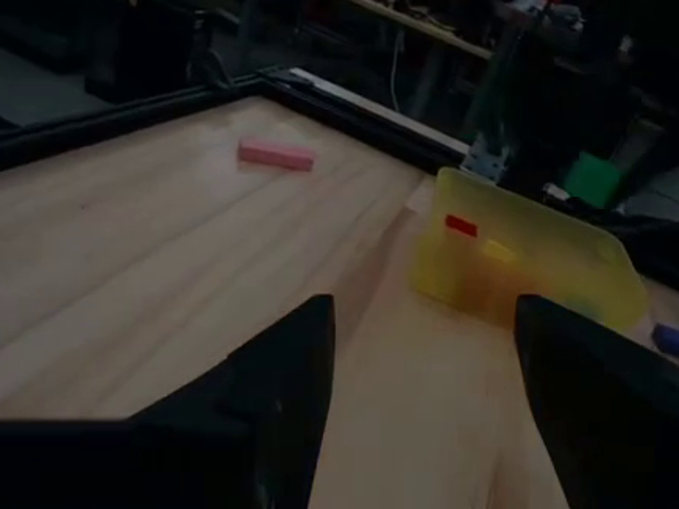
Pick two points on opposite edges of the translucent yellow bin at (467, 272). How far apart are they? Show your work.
Actual span ≈ 18.1 cm
Opposite edges: (426, 226), (641, 316)
Apparent span = √((641 − 426)² + (316 − 226)²) = 233 px
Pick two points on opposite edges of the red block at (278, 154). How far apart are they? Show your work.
Actual span ≈ 7.4 cm
Opposite edges: (240, 148), (314, 160)
Apparent span = √((314 − 240)² + (160 − 148)²) = 75 px
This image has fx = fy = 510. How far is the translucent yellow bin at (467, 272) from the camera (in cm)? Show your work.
Depth = focal length × actual span ÷ apparent span = 510 × 18.1 ÷ 233 = 39.6 cm
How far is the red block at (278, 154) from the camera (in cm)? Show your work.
Depth = focal length × actual span ÷ apparent span = 510 × 7.4 ÷ 75 = 50.3 cm
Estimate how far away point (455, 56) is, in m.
2.959
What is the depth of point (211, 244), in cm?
37.1
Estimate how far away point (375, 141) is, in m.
0.646
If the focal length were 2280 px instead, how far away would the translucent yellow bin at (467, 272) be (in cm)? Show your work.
Depth = focal length × actual span ÷ apparent span = 2280 × 18.1 ÷ 233 = 177.1 cm
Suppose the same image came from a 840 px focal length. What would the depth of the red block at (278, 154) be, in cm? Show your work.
Depth = focal length × actual span ÷ apparent span = 840 × 7.4 ÷ 75 = 82.9 cm
